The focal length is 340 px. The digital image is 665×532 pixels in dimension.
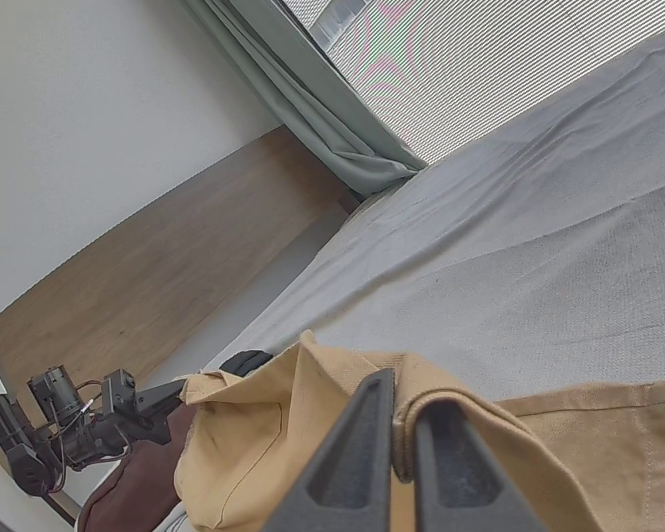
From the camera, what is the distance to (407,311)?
429 mm

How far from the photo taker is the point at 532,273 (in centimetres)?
29.4

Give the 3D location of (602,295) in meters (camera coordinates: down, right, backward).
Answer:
(0.030, 0.192, -0.206)

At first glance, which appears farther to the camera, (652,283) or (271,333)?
(271,333)

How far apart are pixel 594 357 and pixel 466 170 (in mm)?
661

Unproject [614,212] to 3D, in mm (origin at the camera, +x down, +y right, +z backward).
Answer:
(-39, 259, -252)

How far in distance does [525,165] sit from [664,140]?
261mm

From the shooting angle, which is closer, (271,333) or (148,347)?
(271,333)

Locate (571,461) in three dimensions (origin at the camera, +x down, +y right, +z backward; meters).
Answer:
(0.100, 0.108, -0.135)

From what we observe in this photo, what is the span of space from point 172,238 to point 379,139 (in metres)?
0.773

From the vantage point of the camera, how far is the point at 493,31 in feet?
2.648

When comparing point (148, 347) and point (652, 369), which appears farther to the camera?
point (148, 347)

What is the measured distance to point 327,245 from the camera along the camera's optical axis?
119.5 centimetres

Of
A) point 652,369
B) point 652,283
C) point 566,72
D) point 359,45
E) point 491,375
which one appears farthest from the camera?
point 359,45

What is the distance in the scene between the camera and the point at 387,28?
0.987 m

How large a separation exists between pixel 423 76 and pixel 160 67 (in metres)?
1.017

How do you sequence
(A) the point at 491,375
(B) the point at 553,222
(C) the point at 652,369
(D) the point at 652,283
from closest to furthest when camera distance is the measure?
1. (C) the point at 652,369
2. (D) the point at 652,283
3. (A) the point at 491,375
4. (B) the point at 553,222

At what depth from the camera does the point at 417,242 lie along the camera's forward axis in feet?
1.976

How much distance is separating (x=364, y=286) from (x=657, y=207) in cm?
43.6

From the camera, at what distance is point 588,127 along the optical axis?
0.420 meters

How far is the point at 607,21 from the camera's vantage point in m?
0.596

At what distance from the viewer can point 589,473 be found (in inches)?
4.81
